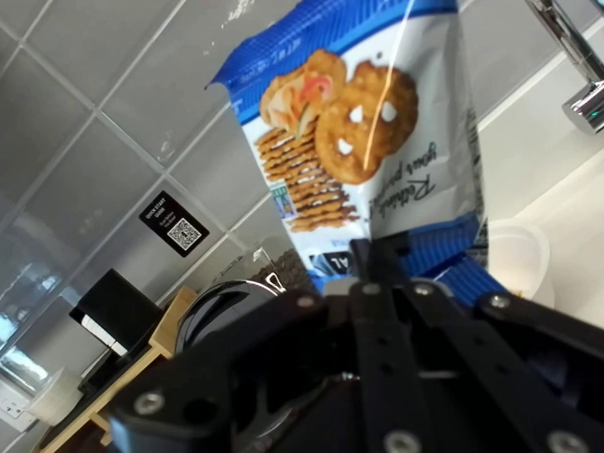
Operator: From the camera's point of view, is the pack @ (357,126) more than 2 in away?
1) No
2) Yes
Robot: 2
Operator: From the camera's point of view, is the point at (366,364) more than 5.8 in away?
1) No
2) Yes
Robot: 1
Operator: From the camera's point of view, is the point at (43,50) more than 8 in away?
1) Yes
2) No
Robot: 1
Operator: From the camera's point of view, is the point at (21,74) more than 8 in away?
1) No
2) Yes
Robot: 2
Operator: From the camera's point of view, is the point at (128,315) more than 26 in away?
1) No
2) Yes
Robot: 1
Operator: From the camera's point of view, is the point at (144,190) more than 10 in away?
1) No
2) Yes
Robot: 2
